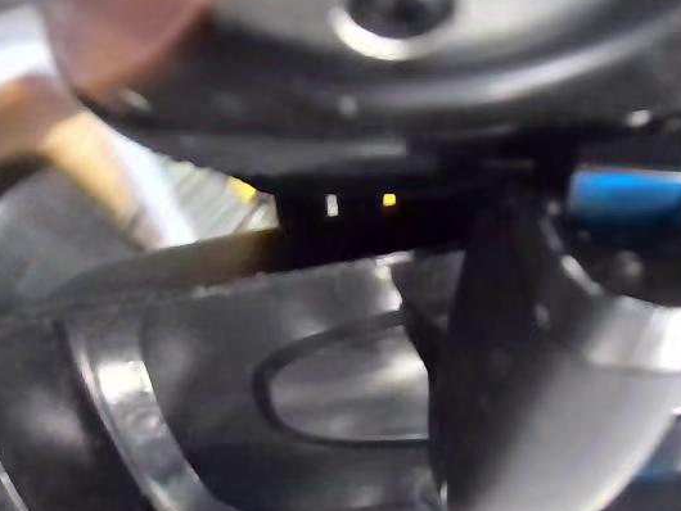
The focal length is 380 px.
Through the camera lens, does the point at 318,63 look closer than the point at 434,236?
Yes

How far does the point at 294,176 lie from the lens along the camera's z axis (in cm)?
5.8

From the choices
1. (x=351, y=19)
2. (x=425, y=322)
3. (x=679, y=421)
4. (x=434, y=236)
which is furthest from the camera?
(x=679, y=421)

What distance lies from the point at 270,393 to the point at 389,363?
0.142 ft

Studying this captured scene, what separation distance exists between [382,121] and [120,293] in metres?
0.075

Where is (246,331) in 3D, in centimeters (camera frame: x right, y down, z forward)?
(-2.8, 2.3, 11.7)

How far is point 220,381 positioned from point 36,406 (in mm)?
46

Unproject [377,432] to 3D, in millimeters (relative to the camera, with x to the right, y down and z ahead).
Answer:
(12, 58, 122)

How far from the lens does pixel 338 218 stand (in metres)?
0.098

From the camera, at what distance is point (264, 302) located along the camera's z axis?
11.1cm

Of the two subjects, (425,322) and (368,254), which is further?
(425,322)

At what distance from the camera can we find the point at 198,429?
0.135 metres

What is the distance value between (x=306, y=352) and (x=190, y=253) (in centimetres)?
4.7

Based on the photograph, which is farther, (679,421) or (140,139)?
(679,421)

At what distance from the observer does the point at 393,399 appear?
0.118 m

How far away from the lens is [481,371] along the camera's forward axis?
0.052 m

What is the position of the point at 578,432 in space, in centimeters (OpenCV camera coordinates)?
(2.9, 2.2, 4.3)

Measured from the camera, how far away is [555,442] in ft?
0.149

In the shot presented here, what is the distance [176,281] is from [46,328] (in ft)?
0.170

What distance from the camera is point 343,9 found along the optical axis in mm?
41

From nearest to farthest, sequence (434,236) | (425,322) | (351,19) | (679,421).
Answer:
(351,19), (434,236), (425,322), (679,421)

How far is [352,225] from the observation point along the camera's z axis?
9.6 centimetres

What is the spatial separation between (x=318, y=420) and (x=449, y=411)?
3.13 inches
